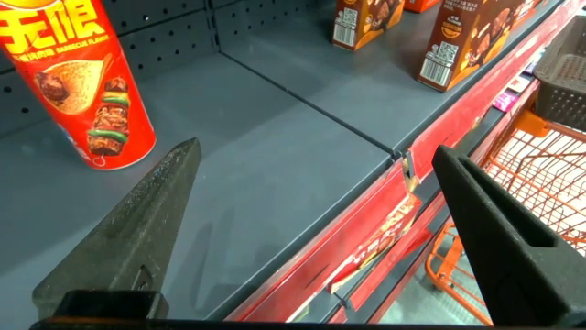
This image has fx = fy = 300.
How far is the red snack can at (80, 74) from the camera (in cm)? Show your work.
Real size ≈ 6.5 cm
Edges: (37, 95), (124, 55)
Size in pixels = sqrt((124 - 37)^2 + (95 - 55)^2) = 96 px
Depth = focal length * real size / size in pixels = 300 * 6.5 / 96 = 20.3 cm
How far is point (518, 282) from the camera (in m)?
0.076
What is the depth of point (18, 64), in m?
0.195
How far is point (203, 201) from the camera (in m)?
0.232
